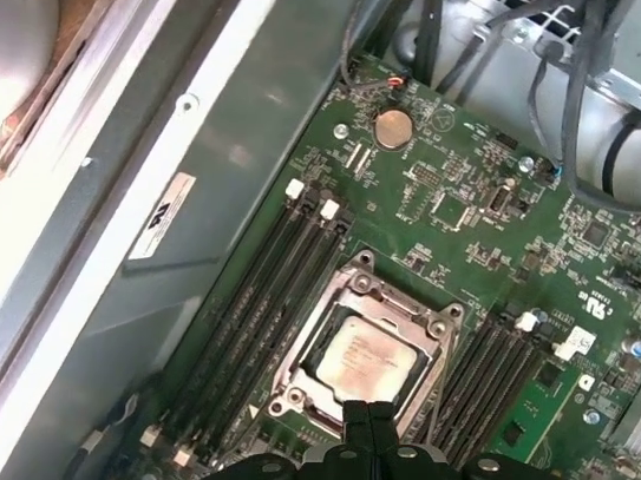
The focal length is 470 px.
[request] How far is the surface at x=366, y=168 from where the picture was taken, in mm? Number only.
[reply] 251
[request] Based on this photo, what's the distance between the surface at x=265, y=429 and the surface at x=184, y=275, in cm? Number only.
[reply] 10.5
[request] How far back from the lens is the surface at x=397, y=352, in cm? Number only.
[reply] 24.2
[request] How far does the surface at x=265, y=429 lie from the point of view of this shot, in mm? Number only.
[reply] 254
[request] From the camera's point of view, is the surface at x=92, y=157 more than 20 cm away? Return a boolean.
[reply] False
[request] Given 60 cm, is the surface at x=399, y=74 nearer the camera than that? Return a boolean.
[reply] True
